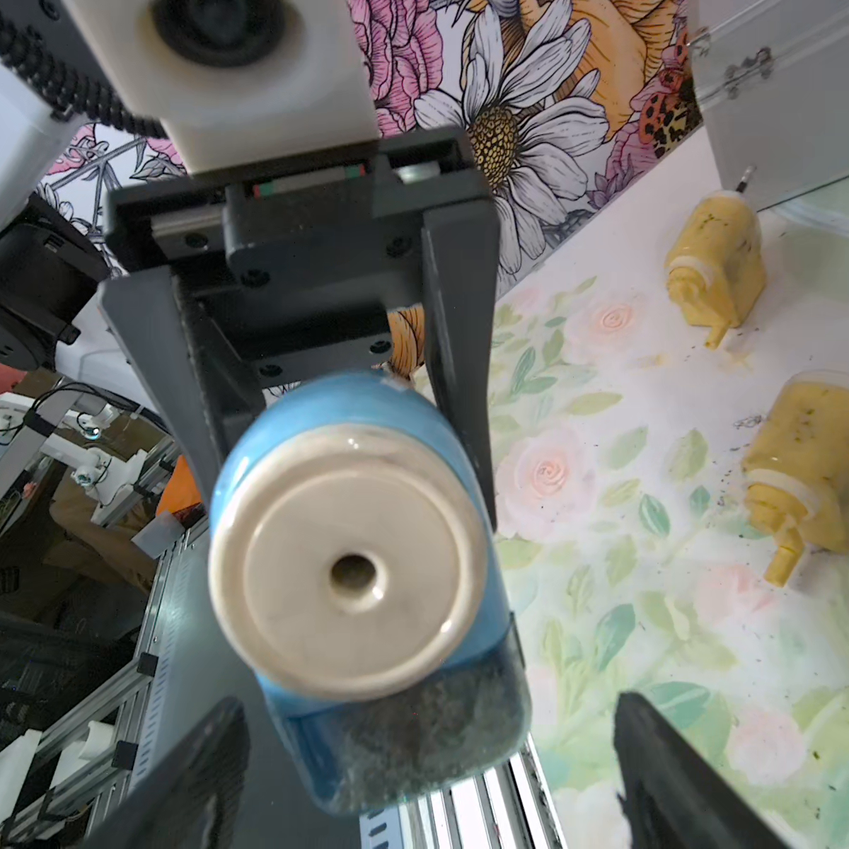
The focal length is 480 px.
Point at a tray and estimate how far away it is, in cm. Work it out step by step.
Pixel: (424, 727)
Endpoints: (291, 754), (529, 696)
Apparent size = √((529 - 291)² + (754 - 696)²) = 245 px
Actual size ≈ 5.5 cm
Depth = focal length · actual size / apparent size = 480 · 5.5 / 245 = 10.8 cm
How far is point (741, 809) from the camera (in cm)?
6.6
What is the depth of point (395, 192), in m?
0.129
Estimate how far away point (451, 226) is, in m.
0.127
